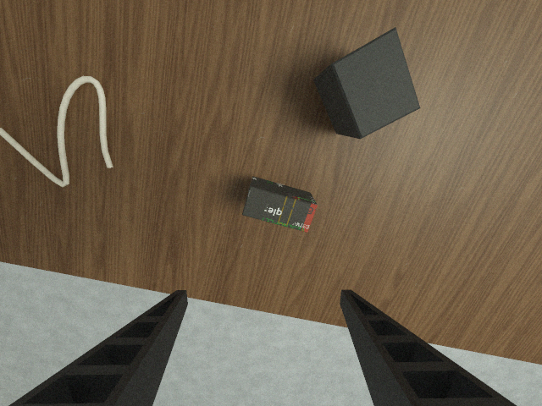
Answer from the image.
Prompt: Please give the horizontal and the vertical move that line up the jaws with the block at pixel 367,87. I need it in inches. Return JSON. Positive means left and up.
Response: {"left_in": -3, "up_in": 4}

Prompt: Does the box at pixel 279,205 appear on the left or right relative to the tool tip? Return JSON.
Response: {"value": "right"}

Prompt: Work out how much the end effector should move sideways and vertically to point at point 507,348. I need it in inches. Return JSON. Count left and up as positive.
Response: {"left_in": -13, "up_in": -9}

Prompt: Relative to my fingertips, how far to the side is point 91,128? I need it in inches. Return JSON. Count left as positive.
Response: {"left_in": 6}

Prompt: Teleop question: on the wrist feed, do I drive up or down to aim at point 91,128? Return JSON.
Response: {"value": "up"}

